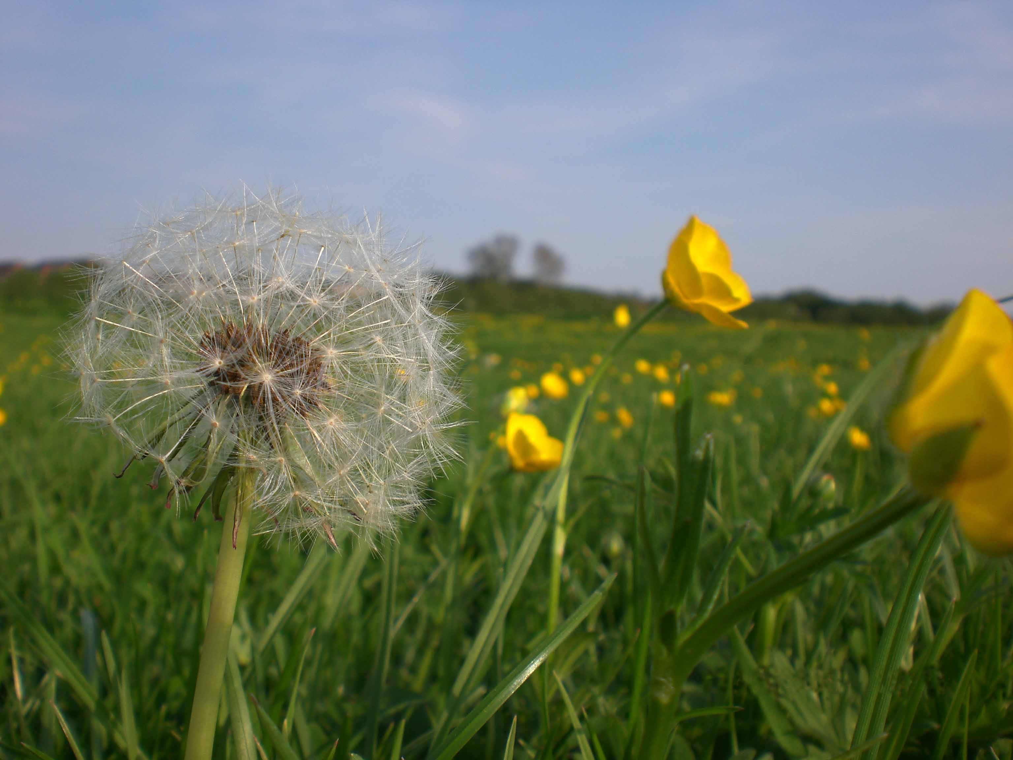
Q1. Can you tell how far the green leaf at (x=898, y=631) is from the camera? In metres, please.
A1. 0.107

Q2. How far is the green leaf at (x=898, y=631) away from the yellow buttercup flower at (x=704, y=276)? In metres, please.
A2. 0.066

Q3. Distance between the surface at (x=380, y=293) and the surface at (x=335, y=317) please
In metres, please.
A3. 0.010

Q4. I need to know if the yellow buttercup flower at (x=704, y=276) is closer than 0.23 m to the camera. Return a boolean.
A4. true

